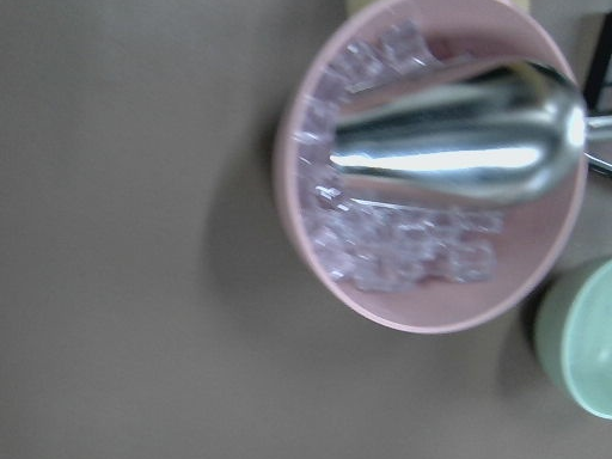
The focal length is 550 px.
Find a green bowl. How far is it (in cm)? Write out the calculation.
Position in the image: (579, 377)
Edge pixels: (573, 270), (573, 399)
Size in the image = 399 - 270 = 129 px
Actual size ≈ 10.7 cm
Distance from the camera = focal length × actual size / size in the image = 550 × 10.7 / 129 = 45.6 cm
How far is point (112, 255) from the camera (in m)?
0.363
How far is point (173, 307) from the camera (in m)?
0.377
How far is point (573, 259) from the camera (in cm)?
47.4
